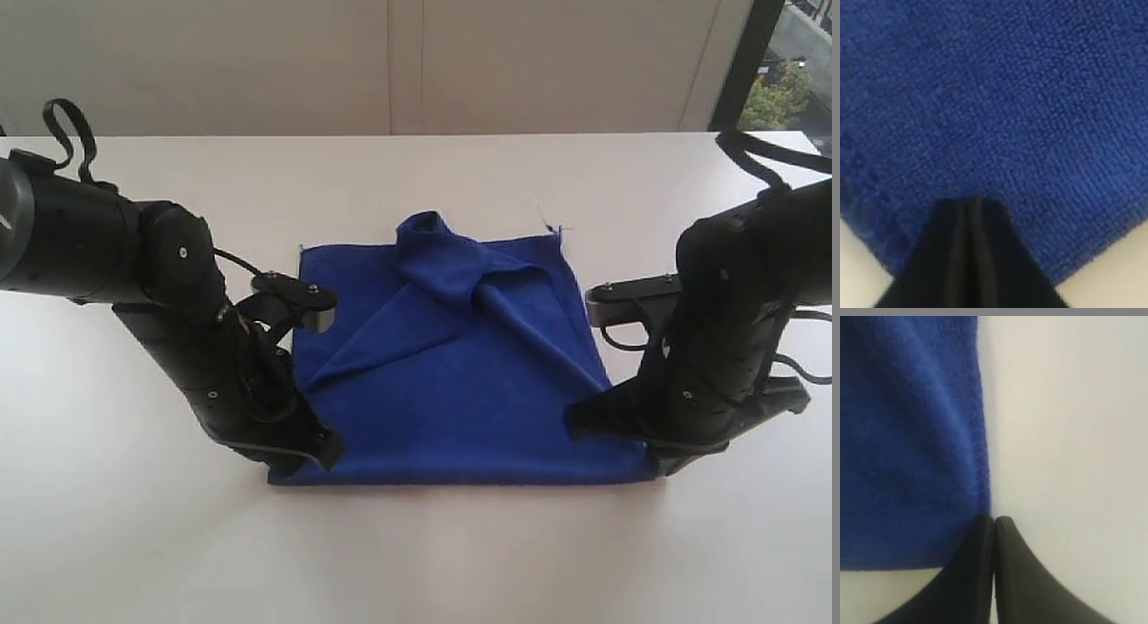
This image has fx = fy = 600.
As the crow flies, the surface at (1145,167) to the cloth @ (1036,27) is 36 mm.
The distance of the surface at (1034,5) from the surface at (906,159) is about 40 mm.
In this image, the depth of the cloth @ (1036,27) is roughly 119 mm.
The surface at (1034,255) lies at roughly 126 mm from the camera.
